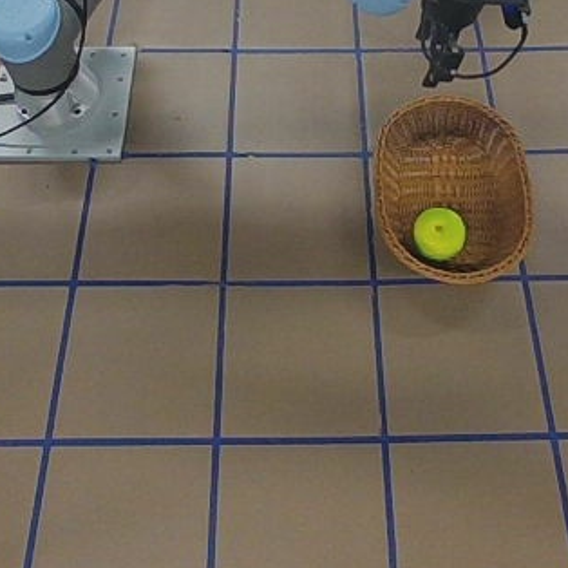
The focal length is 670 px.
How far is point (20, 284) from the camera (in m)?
1.062
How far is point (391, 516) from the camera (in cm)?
89.8
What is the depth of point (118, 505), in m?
0.908
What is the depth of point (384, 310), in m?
1.039
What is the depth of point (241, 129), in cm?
121.0
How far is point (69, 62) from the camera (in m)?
1.106
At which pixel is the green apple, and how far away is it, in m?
(440, 234), 1.010 m
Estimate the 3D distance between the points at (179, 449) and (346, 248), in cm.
39.5
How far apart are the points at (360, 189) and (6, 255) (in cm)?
59.7
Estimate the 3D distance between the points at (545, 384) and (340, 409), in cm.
30.3
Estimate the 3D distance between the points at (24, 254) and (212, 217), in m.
0.310
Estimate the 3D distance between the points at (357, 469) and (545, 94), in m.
0.749
